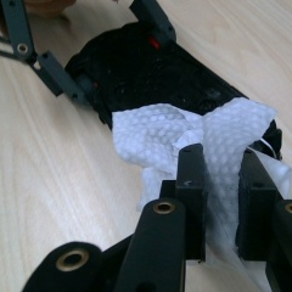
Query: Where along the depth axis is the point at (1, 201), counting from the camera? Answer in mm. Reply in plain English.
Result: The point at (1, 201) is at a depth of 170 millimetres.
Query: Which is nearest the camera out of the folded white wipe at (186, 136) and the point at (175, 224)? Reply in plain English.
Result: Of the folded white wipe at (186, 136) and the point at (175, 224), the shallower in depth is the point at (175, 224).
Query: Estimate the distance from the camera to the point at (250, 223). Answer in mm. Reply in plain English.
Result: Looking through the camera, the point at (250, 223) is about 67 millimetres away.
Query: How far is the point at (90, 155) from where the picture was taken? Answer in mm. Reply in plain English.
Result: The depth of the point at (90, 155) is 176 millimetres.
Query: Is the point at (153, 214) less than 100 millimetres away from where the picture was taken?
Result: yes
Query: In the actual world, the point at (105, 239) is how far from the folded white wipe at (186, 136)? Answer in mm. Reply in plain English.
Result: Straight-line distance, the point at (105, 239) to the folded white wipe at (186, 136): 83 millimetres.
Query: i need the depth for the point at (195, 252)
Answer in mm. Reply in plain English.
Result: Relative to the camera, the point at (195, 252) sits at a depth of 73 millimetres.
